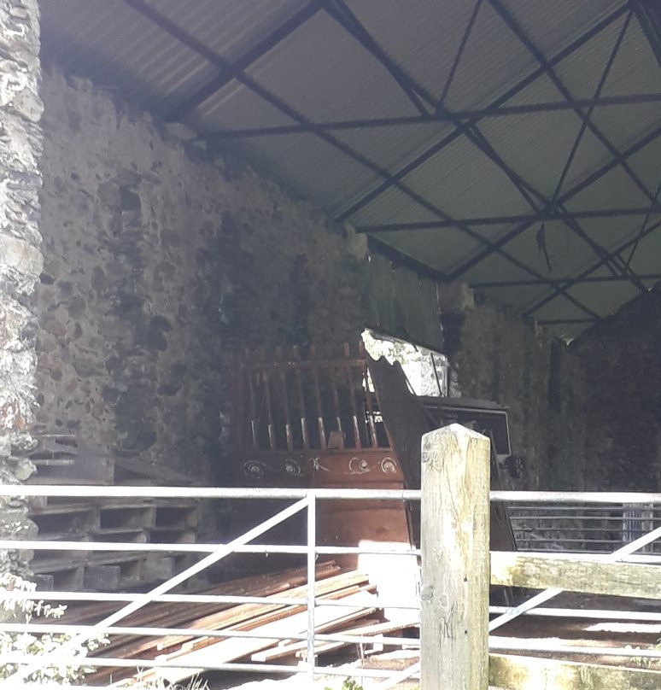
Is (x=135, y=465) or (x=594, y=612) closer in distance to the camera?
(x=594, y=612)

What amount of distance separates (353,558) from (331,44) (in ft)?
14.0

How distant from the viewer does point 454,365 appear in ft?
48.9

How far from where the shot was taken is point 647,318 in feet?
63.7

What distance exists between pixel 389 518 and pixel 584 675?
4.74 meters

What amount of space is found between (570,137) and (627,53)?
1.35 m

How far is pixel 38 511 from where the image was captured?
5453 millimetres

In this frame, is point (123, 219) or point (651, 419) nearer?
point (123, 219)

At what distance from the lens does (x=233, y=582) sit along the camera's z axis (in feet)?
23.3

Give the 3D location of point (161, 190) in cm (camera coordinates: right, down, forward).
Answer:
(-144, -132, 858)

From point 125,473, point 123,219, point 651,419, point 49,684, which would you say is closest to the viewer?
point 49,684

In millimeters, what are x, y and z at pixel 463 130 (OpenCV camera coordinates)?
(1384, -2238, 10438)

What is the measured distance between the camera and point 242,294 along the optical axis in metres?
9.62

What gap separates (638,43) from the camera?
35.4 feet

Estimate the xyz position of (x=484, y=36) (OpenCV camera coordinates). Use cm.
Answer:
(145, -290, 941)

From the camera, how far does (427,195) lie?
1188 centimetres

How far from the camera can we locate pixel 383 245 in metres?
12.9

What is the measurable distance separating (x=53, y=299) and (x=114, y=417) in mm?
1082

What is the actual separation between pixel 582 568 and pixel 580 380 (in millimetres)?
17429

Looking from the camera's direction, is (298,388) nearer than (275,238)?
Yes

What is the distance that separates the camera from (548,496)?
3.73 meters

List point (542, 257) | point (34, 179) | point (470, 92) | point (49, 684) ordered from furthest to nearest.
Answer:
point (542, 257) > point (470, 92) > point (34, 179) > point (49, 684)

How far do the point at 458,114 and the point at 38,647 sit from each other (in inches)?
266
